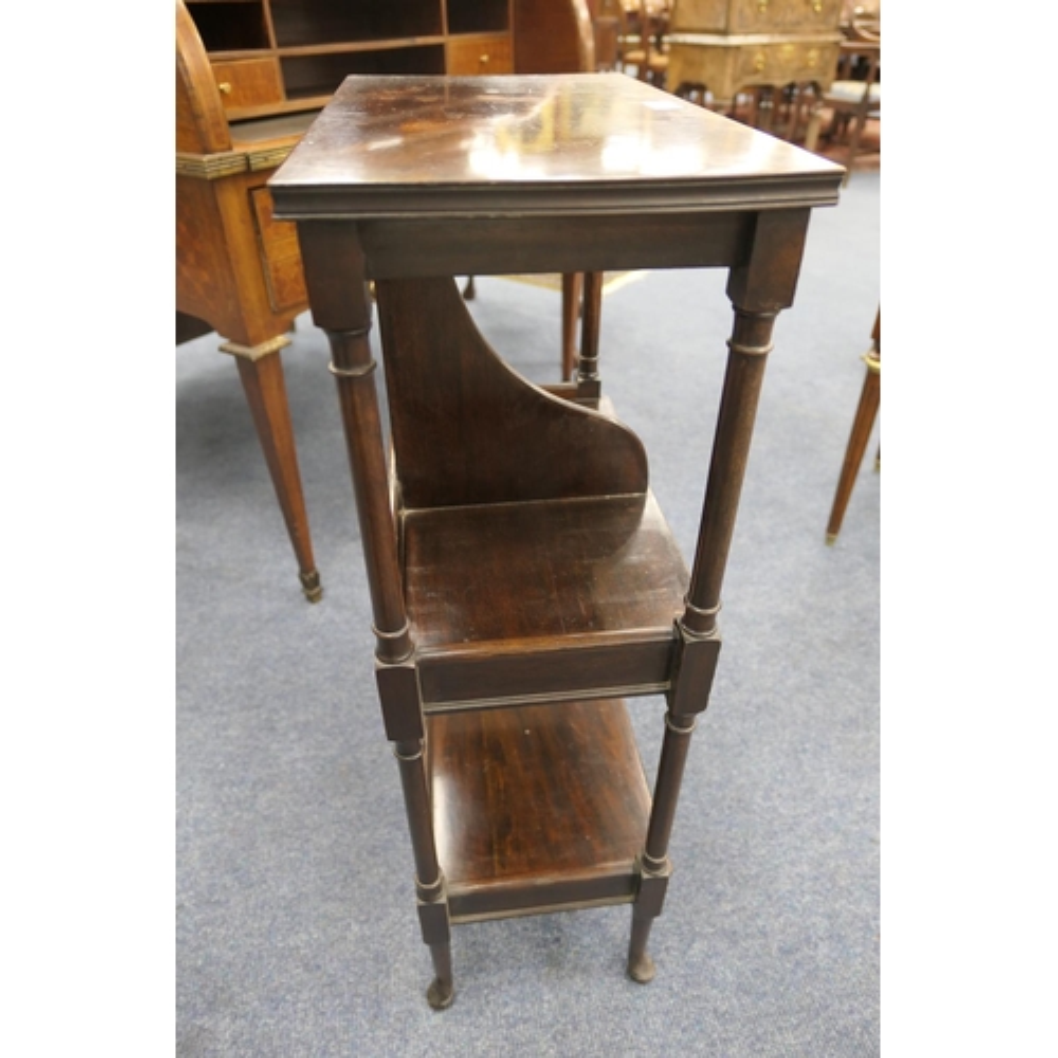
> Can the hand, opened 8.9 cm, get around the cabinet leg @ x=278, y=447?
yep
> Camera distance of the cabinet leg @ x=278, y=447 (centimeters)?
~168.8 cm
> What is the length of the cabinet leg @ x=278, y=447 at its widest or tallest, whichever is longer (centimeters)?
~41.4 cm
